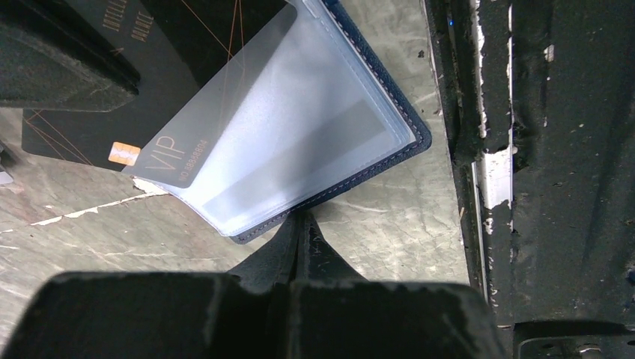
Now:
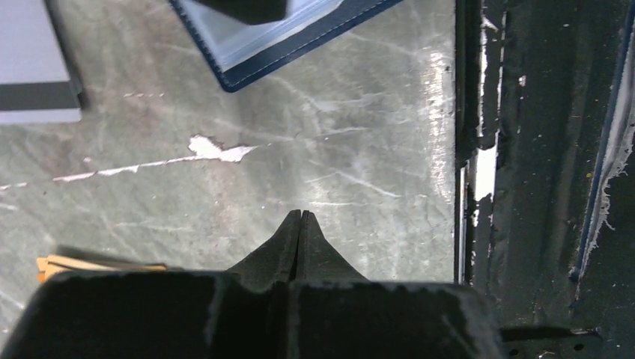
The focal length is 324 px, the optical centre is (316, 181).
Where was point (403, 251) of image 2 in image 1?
[402, 260]
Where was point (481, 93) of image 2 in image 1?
[480, 82]
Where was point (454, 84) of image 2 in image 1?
[436, 74]
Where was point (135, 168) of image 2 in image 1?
[95, 209]
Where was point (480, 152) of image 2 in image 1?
[487, 156]
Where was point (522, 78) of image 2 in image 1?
[548, 50]
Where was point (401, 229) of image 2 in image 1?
[396, 241]
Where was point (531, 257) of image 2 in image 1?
[570, 259]
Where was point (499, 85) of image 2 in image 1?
[508, 66]
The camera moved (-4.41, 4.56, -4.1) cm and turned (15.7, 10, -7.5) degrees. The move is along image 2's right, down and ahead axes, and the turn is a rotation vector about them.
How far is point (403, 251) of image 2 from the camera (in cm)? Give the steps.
In image 1: (402, 260)
Lens distortion: small
Without the rotation = (402, 260) rotated by (-15.7, -10, 7.5) degrees = (332, 368)
Shift in y = 368 - 251 = 117 px
Pixels from centre = 368 - 181 = 187 px
Depth = (focal length × move down - pixels from centre × move ahead) / shift = (324 × 4.56 - 187 × (-4.1)) / 117 = (1477.44 - (-766.7)) / 117 = 2244.14 / 117 = 19.2 cm
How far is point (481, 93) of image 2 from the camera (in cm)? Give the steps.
In image 1: (480, 82)
Lens distortion: small
Without the rotation = (480, 82) rotated by (-15.7, -10, 7.5) degrees = (414, 193)
Shift in y = 193 - 93 = 100 px
Pixels from centre = 193 - 181 = 12 px
Depth = (focal length × move down - pixels from centre × move ahead) / shift = (324 × 4.56 - 12 × (-4.1)) / 100 = (1477.44 - (-49.2)) / 100 = 1526.64 / 100 = 15.3 cm
